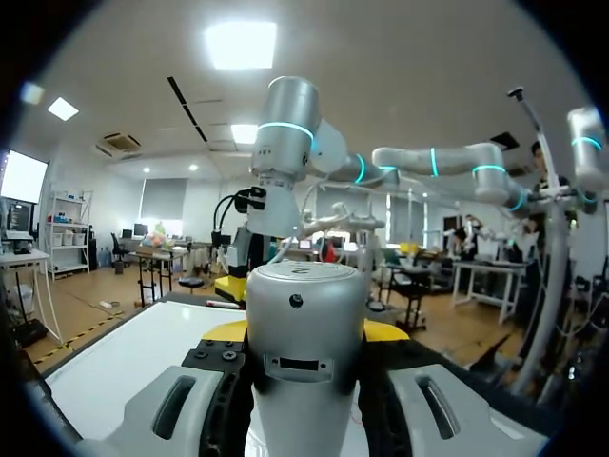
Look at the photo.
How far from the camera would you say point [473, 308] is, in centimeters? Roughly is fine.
about 233 cm

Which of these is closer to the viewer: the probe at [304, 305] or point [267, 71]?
the probe at [304, 305]

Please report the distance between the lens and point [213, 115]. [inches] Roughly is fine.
about 89 in

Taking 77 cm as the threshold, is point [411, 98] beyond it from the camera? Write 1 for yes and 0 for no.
1

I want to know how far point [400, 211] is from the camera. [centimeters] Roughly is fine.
about 454 cm

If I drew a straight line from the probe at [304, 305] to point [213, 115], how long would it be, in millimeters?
about 3104 mm

